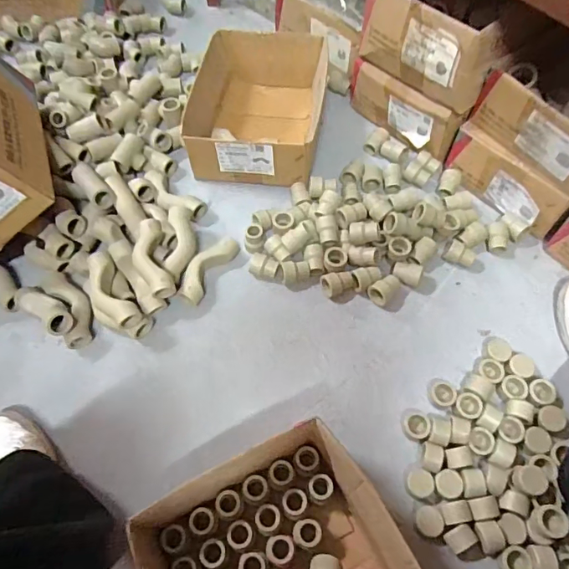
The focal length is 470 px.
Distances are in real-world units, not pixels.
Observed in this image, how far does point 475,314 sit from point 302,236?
0.28 m

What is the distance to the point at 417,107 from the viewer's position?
29.33 inches

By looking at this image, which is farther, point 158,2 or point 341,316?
point 158,2

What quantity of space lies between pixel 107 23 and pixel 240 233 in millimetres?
521

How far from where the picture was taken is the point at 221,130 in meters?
0.82

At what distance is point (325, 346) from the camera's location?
67.0cm

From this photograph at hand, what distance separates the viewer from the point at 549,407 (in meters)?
0.61

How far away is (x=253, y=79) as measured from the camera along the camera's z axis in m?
0.87

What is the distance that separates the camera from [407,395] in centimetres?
63.7

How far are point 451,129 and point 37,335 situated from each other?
68.7 cm

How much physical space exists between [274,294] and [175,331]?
0.15m

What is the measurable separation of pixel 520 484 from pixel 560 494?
52mm

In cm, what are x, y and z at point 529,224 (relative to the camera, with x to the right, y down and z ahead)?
(37.4, -9.2, 72.4)

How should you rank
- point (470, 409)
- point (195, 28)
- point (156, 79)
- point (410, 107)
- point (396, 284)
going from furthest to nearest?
point (195, 28), point (156, 79), point (410, 107), point (396, 284), point (470, 409)

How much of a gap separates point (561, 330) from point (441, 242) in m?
0.21

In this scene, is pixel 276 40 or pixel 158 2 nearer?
pixel 276 40

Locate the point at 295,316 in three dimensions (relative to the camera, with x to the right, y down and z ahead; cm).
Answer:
(1.6, 4.6, 68.3)

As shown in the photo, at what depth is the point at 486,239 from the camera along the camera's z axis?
72.8cm

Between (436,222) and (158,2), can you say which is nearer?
(436,222)

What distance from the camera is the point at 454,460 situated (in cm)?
57.6

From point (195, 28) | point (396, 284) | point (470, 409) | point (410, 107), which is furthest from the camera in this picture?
point (195, 28)

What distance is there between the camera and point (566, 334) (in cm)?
65.0

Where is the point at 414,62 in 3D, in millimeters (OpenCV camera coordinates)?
(189, -322, 686)
